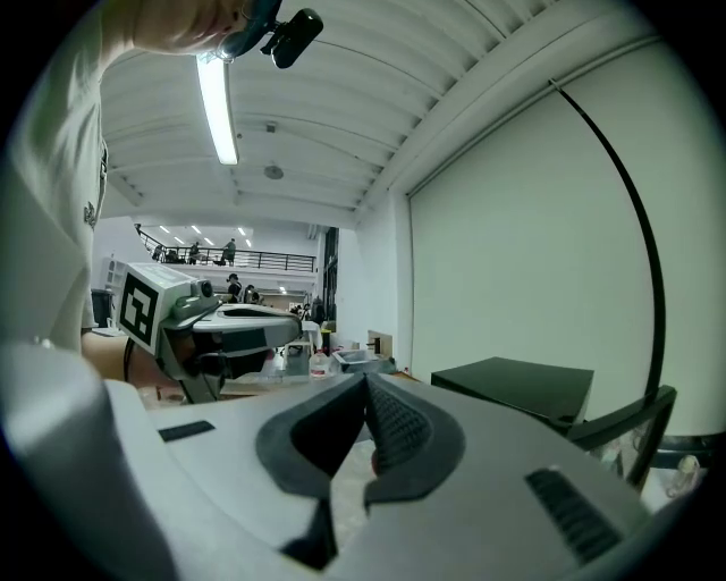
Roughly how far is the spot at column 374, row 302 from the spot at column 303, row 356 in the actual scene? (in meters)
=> roughly 2.397 m
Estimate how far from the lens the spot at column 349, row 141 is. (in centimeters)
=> That's 147.7 cm.
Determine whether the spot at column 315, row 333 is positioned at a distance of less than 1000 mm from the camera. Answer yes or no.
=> no
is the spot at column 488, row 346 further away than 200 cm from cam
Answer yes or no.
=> no
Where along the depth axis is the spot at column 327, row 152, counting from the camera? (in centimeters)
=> It's 161.4 cm away.
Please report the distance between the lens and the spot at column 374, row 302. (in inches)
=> I'd say 83.8 in.
